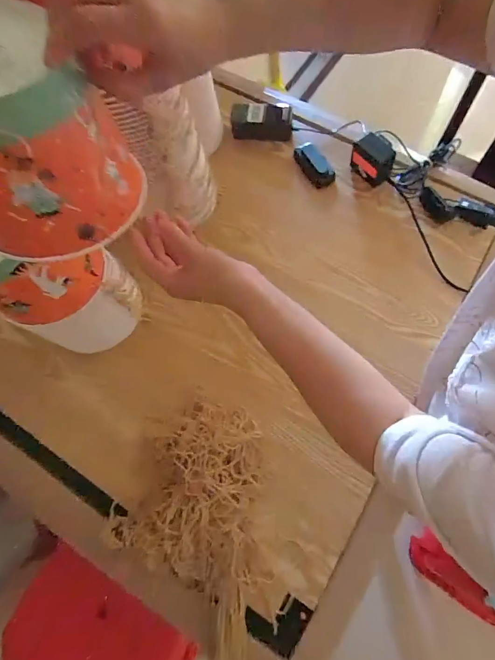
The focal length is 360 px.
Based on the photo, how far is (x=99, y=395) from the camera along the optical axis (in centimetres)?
65.3

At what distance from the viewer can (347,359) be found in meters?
0.364

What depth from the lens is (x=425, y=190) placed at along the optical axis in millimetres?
663

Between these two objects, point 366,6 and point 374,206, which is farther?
point 374,206

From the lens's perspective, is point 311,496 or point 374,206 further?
point 374,206

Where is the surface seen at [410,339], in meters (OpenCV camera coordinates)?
(0.289, 0.014, 0.608)

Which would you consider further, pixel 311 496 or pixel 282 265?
pixel 282 265

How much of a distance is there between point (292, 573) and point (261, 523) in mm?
77

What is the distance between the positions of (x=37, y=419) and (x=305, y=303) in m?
0.484

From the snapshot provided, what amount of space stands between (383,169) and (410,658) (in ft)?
2.712

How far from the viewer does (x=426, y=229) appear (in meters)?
0.669

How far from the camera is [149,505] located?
563 mm

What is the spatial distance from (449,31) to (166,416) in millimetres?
619

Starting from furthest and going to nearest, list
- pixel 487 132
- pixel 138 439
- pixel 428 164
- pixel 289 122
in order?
pixel 487 132, pixel 289 122, pixel 428 164, pixel 138 439

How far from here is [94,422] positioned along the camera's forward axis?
0.638 metres

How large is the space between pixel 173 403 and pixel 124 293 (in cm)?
19.9

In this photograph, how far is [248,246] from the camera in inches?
27.26

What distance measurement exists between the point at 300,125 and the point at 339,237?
0.287 meters

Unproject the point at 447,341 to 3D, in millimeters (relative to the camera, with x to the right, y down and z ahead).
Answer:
(253, 13, 428)

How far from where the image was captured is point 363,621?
0.612m

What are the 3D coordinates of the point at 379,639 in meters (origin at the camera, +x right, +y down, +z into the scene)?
(0.214, 0.485, 0.587)

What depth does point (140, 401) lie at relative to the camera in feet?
2.122

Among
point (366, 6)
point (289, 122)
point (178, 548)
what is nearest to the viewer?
point (366, 6)
